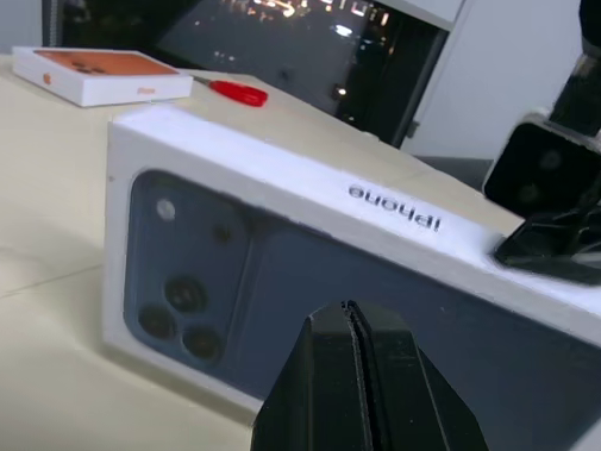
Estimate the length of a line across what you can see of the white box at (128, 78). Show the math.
Physical span ≈ 20.2 cm
Edges: (18, 75), (192, 80)
Span in pixels = √((192 − 18)² + (80 − 75)²) = 174 px
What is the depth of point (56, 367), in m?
0.197
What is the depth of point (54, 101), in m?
0.454
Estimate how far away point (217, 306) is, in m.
0.167
